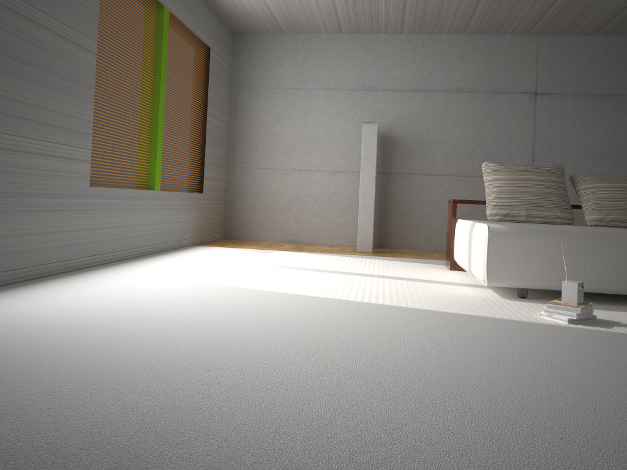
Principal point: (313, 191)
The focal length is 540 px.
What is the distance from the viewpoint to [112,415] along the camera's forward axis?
1524 mm

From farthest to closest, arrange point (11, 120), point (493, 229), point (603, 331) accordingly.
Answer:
point (493, 229), point (11, 120), point (603, 331)

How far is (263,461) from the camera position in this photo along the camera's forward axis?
1.30 metres

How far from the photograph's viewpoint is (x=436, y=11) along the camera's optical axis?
697 cm

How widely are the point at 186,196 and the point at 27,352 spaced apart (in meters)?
4.53

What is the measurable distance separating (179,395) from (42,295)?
191cm

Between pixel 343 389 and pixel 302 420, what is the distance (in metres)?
0.30

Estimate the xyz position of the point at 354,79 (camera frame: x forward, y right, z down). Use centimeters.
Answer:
(801, 61, -167)

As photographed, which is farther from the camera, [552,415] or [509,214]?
[509,214]

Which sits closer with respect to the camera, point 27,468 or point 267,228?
point 27,468

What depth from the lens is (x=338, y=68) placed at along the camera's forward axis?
26.4 feet

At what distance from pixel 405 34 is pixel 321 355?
21.6 feet

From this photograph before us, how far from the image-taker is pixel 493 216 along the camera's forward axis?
201 inches

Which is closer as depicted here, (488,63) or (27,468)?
(27,468)

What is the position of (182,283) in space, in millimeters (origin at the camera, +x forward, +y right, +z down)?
(3886, -939, 656)

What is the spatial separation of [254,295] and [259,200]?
4.70 m

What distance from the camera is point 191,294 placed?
136 inches

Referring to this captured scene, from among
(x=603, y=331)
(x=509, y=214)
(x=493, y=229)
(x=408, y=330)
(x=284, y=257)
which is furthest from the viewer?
(x=284, y=257)

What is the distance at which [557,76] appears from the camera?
7.65 meters

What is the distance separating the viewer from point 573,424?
1617 mm

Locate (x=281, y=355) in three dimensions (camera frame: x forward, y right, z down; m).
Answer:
(2.18, -0.13, 0.66)

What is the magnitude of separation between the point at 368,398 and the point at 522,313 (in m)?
1.94

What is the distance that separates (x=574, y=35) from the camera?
7.63 meters
